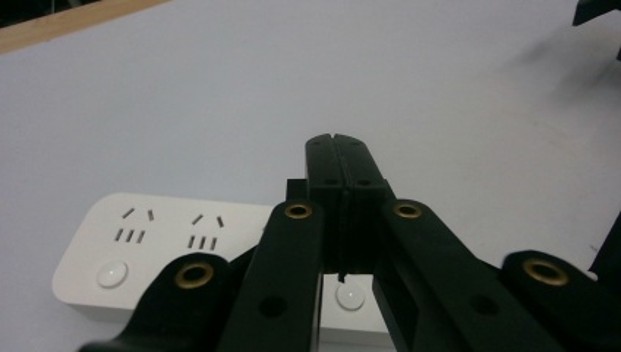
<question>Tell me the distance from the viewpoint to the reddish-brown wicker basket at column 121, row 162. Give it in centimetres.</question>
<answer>no reddish-brown wicker basket visible</answer>
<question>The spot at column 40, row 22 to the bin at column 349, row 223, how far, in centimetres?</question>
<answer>no bin in this image</answer>
